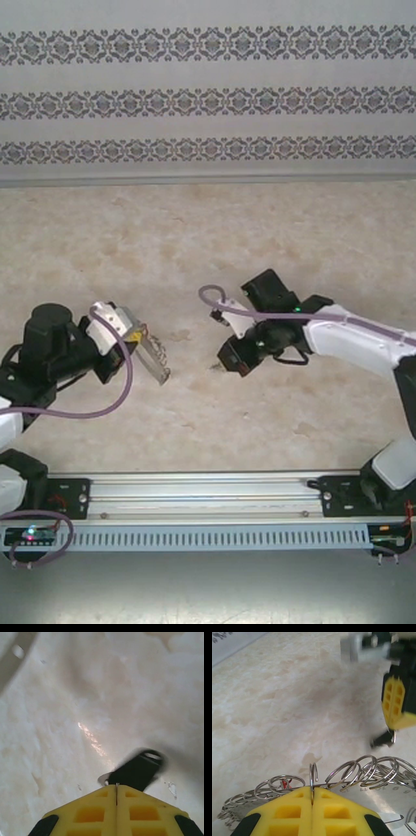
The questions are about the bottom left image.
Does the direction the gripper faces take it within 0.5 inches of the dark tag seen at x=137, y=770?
no
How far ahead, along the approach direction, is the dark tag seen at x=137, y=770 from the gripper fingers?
1.9 inches
